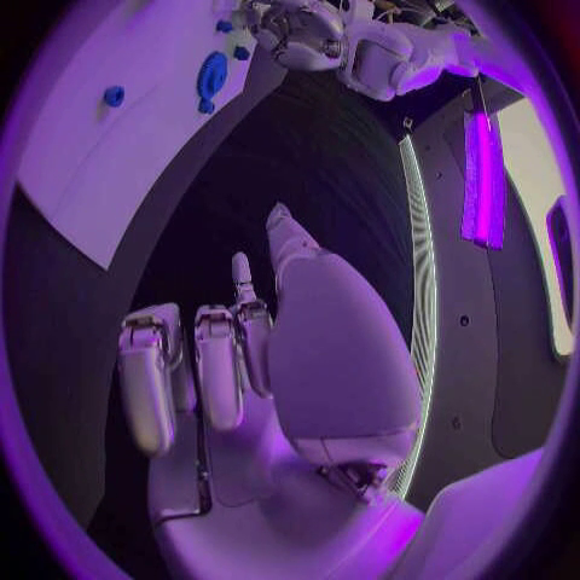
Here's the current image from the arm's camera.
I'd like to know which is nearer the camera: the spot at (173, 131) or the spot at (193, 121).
the spot at (173, 131)
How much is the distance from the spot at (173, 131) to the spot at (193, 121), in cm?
5.2 cm
